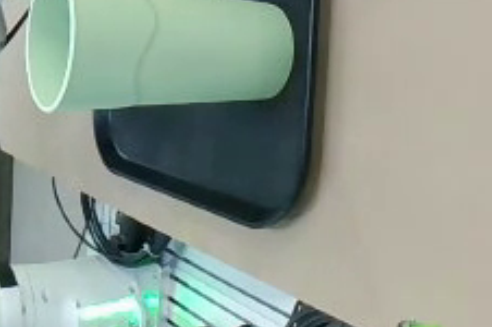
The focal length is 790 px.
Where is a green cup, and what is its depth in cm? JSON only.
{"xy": [114, 42], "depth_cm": 44.1}
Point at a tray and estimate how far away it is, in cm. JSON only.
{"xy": [234, 160], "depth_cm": 57.4}
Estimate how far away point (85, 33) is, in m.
0.43
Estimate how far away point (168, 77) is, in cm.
47.1
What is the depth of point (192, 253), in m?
0.92
